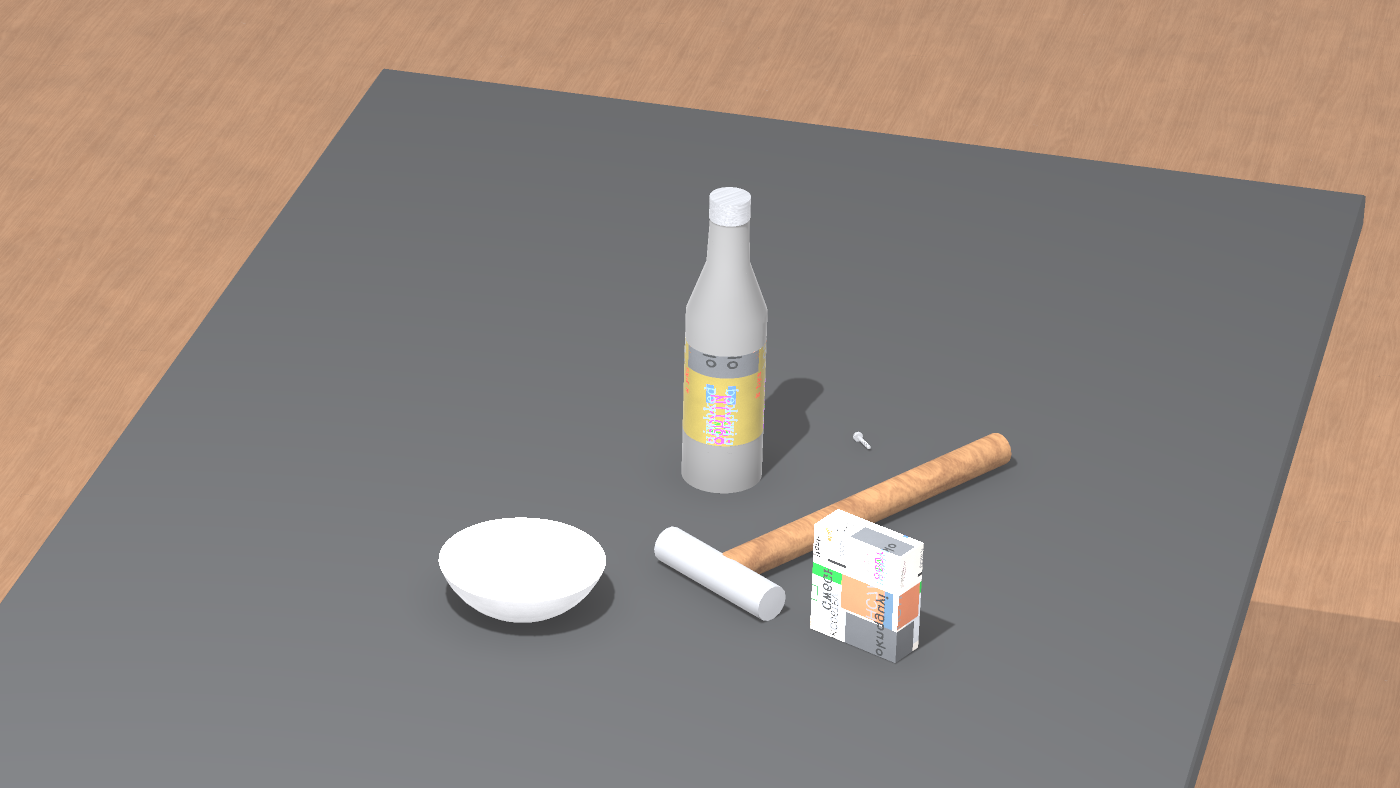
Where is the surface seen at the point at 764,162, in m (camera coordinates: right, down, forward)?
(0.054, -0.194, 4.332)

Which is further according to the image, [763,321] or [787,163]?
[787,163]

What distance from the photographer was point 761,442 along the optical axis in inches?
151.37

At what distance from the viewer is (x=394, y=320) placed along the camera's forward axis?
13.345 feet

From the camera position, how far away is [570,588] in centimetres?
370.1

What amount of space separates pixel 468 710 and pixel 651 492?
332 mm

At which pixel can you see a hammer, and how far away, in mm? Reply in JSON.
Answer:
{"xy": [798, 535], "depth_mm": 3745}

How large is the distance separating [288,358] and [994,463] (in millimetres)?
562

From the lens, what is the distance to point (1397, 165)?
6.315m

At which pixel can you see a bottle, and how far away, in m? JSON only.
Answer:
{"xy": [725, 357], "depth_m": 3.786}

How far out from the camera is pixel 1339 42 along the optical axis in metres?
6.626

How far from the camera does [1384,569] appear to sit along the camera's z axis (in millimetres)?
5460

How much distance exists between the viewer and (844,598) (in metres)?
3.642

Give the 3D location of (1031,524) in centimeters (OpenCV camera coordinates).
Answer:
(24.4, 9.6, 381.2)

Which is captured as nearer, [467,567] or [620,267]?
[467,567]

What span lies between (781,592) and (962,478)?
229mm

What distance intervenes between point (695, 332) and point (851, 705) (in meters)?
0.347

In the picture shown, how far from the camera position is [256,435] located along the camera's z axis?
3.900m

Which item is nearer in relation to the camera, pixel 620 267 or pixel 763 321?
pixel 763 321
